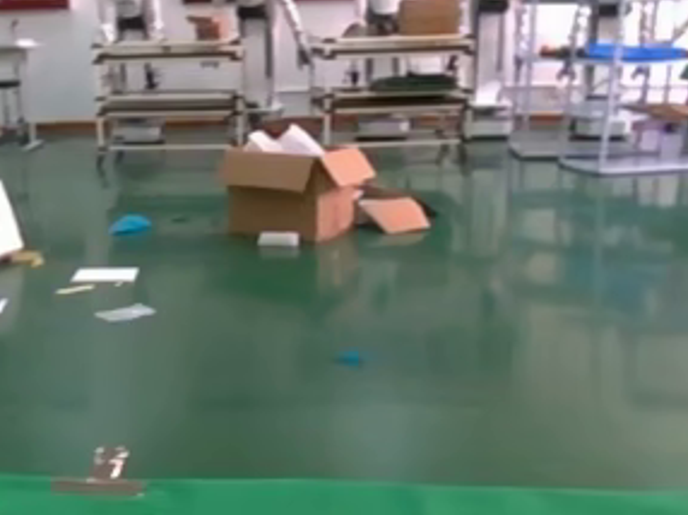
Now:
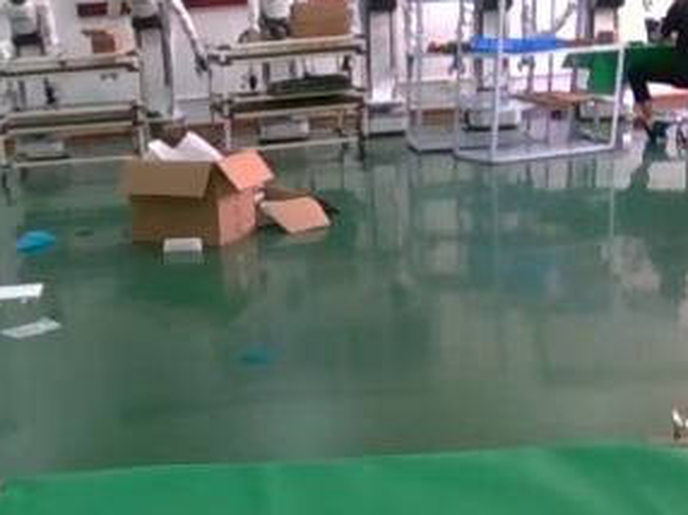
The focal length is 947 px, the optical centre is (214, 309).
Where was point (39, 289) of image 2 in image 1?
[134, 274]
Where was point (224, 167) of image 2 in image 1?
[327, 162]
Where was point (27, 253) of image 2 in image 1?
[121, 237]
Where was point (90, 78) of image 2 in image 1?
[191, 65]
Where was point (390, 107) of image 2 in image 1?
[495, 110]
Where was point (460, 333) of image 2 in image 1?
[562, 349]
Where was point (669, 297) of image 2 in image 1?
out of view
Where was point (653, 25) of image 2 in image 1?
out of view
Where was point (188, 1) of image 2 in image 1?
out of view
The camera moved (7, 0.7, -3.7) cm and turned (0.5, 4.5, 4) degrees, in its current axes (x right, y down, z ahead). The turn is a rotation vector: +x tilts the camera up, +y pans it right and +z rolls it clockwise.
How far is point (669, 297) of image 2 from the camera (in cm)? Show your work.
In image 1: out of view, so can't triangulate
Estimated depth: about 357.4 cm
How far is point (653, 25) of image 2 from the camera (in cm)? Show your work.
In image 1: out of view, so can't triangulate
Estimated depth: about 614.3 cm
